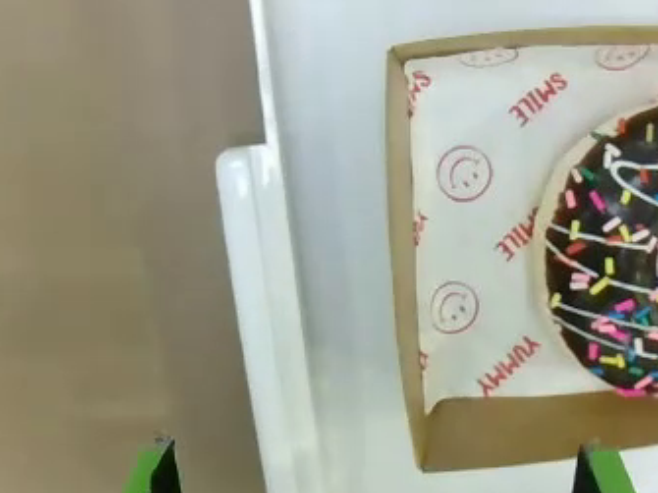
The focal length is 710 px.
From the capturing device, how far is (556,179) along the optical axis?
0.693ft

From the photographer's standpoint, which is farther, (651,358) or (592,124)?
(592,124)

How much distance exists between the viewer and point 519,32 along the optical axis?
7.60 inches

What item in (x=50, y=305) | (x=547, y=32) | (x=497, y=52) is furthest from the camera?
(x=50, y=305)

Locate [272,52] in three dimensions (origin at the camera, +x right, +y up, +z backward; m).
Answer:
(-0.017, 0.059, -0.211)

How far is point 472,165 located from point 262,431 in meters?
0.109

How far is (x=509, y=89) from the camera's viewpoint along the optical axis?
217mm

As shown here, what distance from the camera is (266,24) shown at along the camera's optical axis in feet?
0.685

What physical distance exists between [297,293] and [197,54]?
84 millimetres

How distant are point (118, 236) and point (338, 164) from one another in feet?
0.262

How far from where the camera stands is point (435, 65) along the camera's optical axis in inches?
8.47

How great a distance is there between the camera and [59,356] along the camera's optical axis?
0.815 ft

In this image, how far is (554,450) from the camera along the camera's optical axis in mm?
225

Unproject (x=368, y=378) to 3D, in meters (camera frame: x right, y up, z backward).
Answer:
(0.013, -0.045, -0.239)

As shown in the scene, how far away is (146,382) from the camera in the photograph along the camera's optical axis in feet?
0.822

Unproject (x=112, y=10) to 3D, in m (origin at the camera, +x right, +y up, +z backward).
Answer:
(-0.071, 0.078, -0.220)

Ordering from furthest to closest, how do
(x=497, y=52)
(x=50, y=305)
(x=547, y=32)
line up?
(x=50, y=305), (x=497, y=52), (x=547, y=32)

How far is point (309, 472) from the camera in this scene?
0.761 ft

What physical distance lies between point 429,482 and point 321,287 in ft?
0.277

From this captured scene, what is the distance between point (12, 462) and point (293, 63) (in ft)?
0.623

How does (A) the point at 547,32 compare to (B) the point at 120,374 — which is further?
(B) the point at 120,374

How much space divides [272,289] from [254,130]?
54 mm

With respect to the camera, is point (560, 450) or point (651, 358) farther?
point (560, 450)
